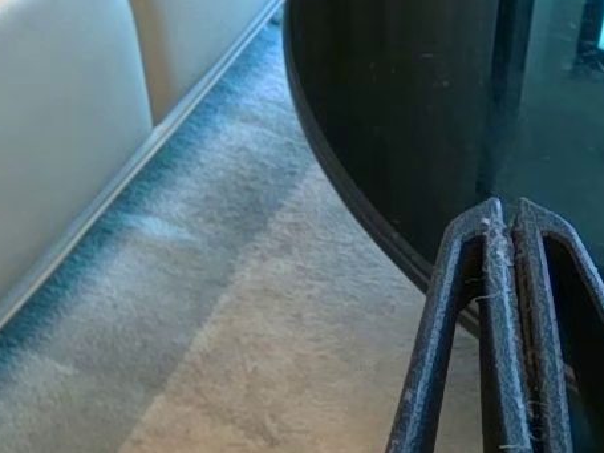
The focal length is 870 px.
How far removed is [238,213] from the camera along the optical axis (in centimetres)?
119.7

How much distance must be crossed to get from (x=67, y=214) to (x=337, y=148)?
481mm

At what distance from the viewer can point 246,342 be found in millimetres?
1032

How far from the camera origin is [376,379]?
3.194 ft

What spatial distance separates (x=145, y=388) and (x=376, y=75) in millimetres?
522

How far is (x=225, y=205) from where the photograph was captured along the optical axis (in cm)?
121.3

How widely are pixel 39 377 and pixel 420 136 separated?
622 mm

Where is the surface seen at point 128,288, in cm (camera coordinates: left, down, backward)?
(21.1, 8.0, -111.5)

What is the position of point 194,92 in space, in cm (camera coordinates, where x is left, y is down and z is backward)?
(13.4, -17.0, -116.6)

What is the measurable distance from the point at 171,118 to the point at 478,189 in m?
0.673

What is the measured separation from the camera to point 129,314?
1083mm

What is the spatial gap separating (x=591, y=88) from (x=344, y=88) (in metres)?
0.177

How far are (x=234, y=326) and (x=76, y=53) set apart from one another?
35.2cm

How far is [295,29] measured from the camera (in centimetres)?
66.5

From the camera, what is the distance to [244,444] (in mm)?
926

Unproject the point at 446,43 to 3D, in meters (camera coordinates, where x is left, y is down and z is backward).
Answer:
(-0.110, -0.137, -0.654)

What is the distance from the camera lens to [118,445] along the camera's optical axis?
3.088 feet

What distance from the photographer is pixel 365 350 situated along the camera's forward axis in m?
1.005
